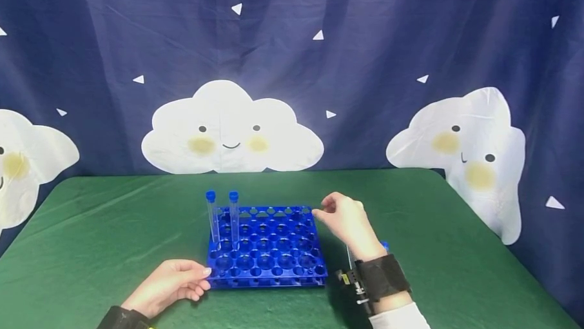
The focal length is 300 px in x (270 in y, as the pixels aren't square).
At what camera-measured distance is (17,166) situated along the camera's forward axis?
600mm

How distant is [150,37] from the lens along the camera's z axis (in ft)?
1.812

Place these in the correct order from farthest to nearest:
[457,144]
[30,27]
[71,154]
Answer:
[457,144] > [71,154] > [30,27]

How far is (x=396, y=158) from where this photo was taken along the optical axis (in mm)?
846

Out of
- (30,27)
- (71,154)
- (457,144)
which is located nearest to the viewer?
(30,27)

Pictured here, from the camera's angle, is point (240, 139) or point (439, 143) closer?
point (240, 139)

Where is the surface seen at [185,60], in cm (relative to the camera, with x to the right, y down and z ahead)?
(-22.2, -24.1, 59.9)

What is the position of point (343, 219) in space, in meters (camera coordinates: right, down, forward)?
(0.079, 0.096, 0.502)

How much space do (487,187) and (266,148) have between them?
502 millimetres

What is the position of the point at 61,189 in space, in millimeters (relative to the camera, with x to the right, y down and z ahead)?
(-572, 70, 692)

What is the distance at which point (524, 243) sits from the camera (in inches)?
24.69

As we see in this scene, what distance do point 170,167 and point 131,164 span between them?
10.2cm

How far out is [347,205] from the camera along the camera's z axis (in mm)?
517

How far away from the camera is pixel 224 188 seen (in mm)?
753

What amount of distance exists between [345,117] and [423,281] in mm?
402

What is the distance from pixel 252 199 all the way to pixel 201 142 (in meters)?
0.203

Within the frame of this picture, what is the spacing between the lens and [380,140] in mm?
809

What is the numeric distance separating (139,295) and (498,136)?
74.8 cm

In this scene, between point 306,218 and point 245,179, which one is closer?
point 306,218

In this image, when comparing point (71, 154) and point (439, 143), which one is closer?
point (71, 154)

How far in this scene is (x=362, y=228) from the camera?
1.606ft

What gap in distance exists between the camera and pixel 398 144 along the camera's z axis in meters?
0.822

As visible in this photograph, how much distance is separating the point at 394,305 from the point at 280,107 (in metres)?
0.474
